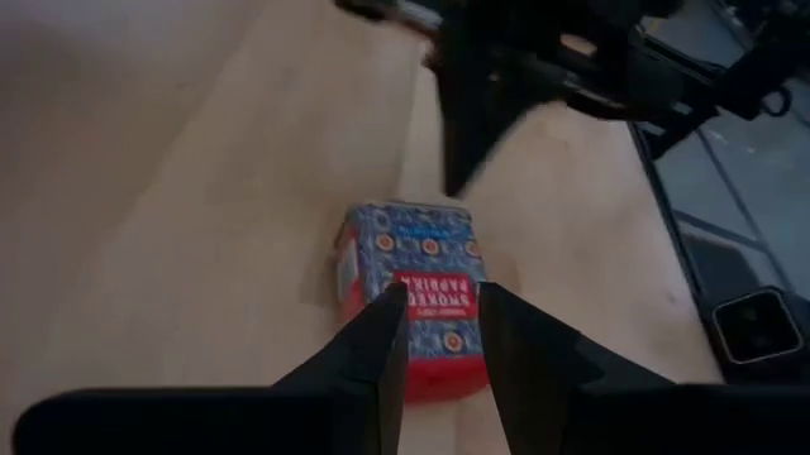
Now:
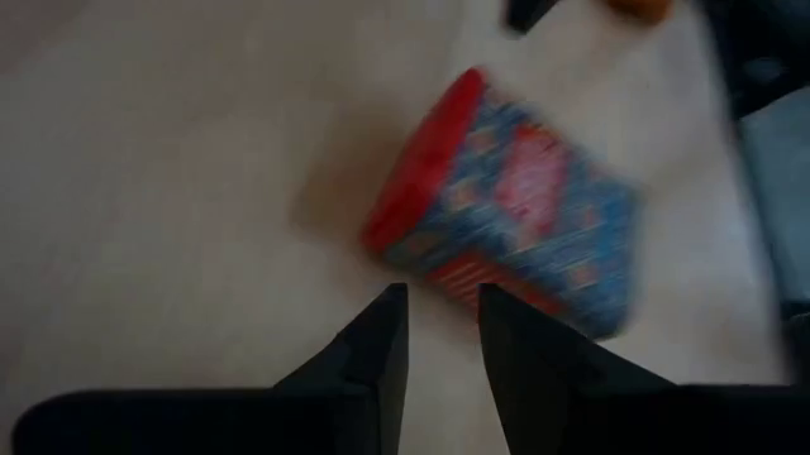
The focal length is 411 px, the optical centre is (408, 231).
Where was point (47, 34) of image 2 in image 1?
[127, 196]
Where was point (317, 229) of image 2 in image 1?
[318, 296]
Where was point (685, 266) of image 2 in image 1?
[614, 280]
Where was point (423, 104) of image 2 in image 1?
[383, 193]
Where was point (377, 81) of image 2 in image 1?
[348, 182]
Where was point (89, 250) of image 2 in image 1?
[172, 332]
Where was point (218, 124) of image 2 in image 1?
[241, 235]
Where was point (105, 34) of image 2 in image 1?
[161, 188]
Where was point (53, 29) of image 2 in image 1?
[131, 192]
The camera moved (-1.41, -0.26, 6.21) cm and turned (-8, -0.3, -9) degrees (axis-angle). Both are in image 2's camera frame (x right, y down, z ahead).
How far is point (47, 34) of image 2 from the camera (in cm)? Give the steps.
Match in image 1: (127, 196)
Lens distortion: small
With the camera's turn undone = (127, 196) rotated by (8, 0.3, 9) degrees = (136, 93)
Shift in x = 136 - 47 = 89 px
Pixels from centre = 136 - 408 = -272 px
Depth = (focal length · move right - pixels from centre · move ahead) / shift = (411 · (-1.41) - (-272) · 6.21) / 89 = (-579.51 - (-1689.12)) / 89 = 1109.61 / 89 = 12.5 cm
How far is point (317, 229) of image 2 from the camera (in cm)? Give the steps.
Match in image 1: (318, 296)
Lens distortion: small
With the camera's turn undone = (318, 296) rotated by (8, 0.3, 9) degrees = (317, 224)
Shift in y = 224 - 229 = -5 px, too small to triangulate
Depth ≈ 14.1 cm
